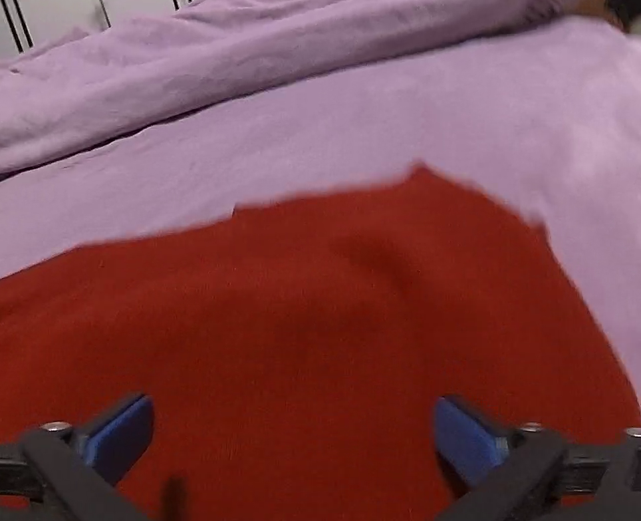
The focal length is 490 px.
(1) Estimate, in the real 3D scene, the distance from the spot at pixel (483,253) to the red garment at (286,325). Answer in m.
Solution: 0.100 metres
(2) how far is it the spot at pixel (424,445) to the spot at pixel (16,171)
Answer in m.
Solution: 0.712 metres
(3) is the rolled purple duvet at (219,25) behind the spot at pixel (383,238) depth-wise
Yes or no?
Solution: yes
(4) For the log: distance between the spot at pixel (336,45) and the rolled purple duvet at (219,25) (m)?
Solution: 0.257 metres
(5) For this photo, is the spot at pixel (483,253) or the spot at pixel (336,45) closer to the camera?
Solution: the spot at pixel (483,253)
